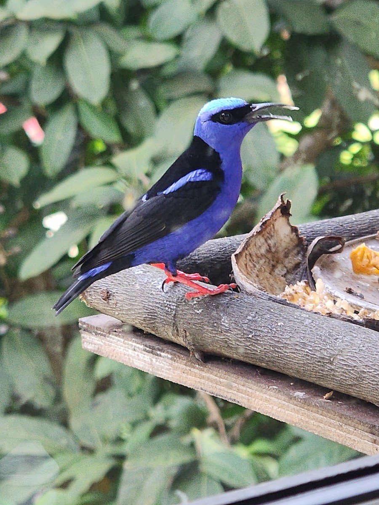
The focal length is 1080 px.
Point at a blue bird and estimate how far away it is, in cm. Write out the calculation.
Pixel: (180, 203)
Endpoints: (57, 314), (265, 104)
Size in pixels = √((265 - 57)² + (314 - 104)²) = 296 px
True size ≈ 10.8 cm
Distance from the camera = focal length × true size / size in pixels = 1080 × 10.8 / 296 = 39.4 cm
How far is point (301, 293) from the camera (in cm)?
43.6
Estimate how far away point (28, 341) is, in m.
0.658
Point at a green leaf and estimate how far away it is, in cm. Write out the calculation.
Pixel: (44, 312)
Endpoints: (8, 313), (91, 310)
Size in pixels = √((91 - 8)² + (313 - 310)²) = 83 px
True size ≈ 4.9 cm
Distance from the camera = focal length × true size / size in pixels = 1080 × 4.9 / 83 = 63.8 cm
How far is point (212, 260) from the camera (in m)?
0.469
